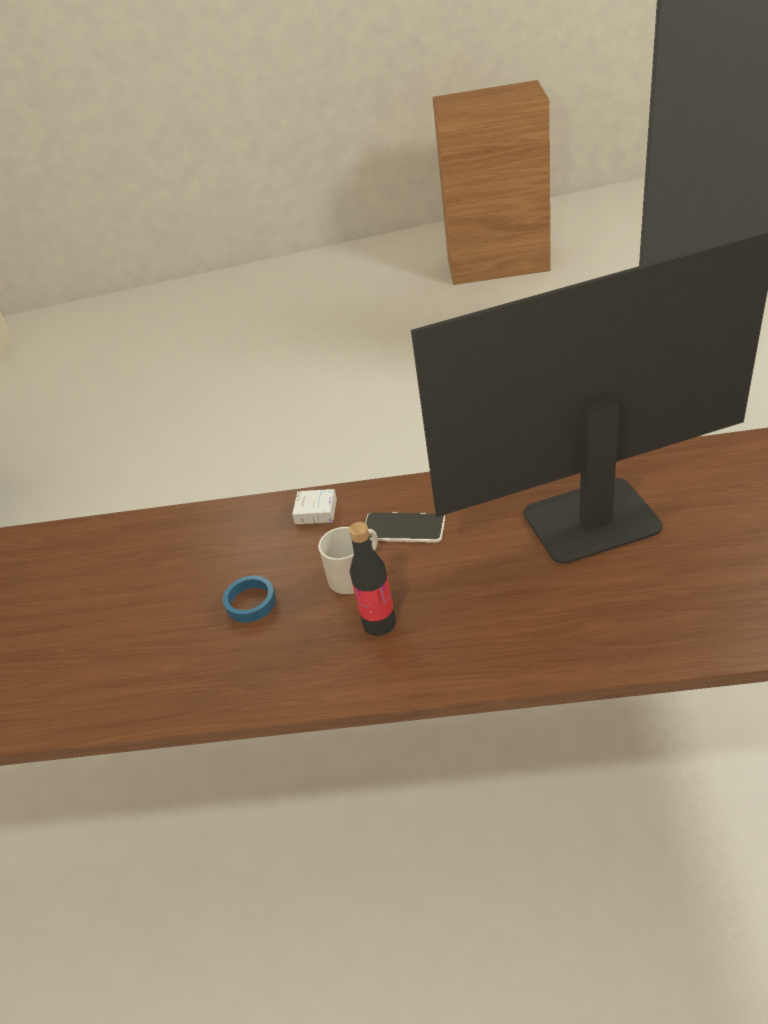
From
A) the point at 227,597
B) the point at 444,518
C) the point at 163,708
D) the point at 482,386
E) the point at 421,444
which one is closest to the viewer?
the point at 482,386

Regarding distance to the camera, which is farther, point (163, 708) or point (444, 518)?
point (444, 518)

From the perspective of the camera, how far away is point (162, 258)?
400.2 cm

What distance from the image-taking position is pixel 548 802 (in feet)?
6.028

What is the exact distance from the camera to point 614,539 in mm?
1533

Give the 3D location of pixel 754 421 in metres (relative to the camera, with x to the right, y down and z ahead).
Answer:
(1.188, -0.290, 2.686)

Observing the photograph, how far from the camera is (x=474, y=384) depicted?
130.8 cm

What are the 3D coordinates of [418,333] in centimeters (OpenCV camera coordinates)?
(5.0, -26.1, 122.2)

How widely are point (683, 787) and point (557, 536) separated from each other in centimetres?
69.4

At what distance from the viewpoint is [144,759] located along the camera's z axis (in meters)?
2.067

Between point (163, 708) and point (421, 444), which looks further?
point (421, 444)

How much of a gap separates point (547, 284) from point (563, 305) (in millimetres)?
2390

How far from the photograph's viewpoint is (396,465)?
2777 millimetres

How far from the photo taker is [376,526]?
5.417 feet

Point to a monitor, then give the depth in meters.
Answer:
(590, 388), 1.381 meters

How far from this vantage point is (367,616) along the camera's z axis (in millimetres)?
1426

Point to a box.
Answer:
(314, 506)

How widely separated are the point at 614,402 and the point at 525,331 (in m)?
0.225

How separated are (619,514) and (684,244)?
1.266 metres
